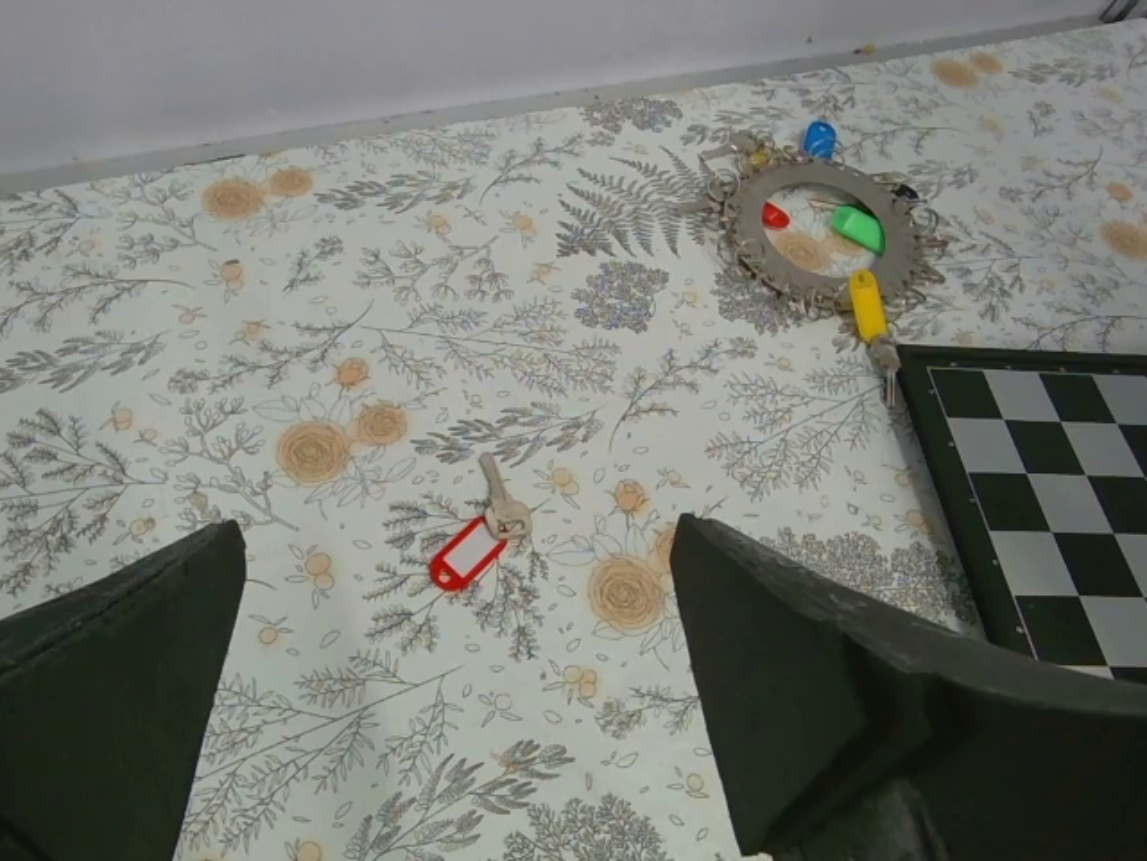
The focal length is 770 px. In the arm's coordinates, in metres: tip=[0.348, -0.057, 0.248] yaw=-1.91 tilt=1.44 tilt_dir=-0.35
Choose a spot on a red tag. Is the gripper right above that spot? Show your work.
Red tag: pixel (468, 547)
Going straight down, the gripper lands at: (423, 758)
Gap right in the image ≈ 0.020 m
Gap up in the image ≈ 0.102 m
Image right, in the arm's axes = (cos(yaw), sin(yaw)) = (cos(-1.91), sin(-1.91)) = (-0.333, -0.943)
Image up, in the arm's axes = (-sin(yaw), cos(yaw)) = (0.943, -0.333)
Move = gap right × image right + gap up × image up = 0.020 × (-0.333, -0.943) + 0.102 × (0.943, -0.333) = (0.090, -0.053) m
Target = tip + move = (0.348, -0.057) + (0.090, -0.053) = (0.438, -0.110) m
Distance to move = √(0.090² + (-0.053)²) = 0.104 m
Lined up (within 0.02 m)? 0.104 ≥ 0.02, so no
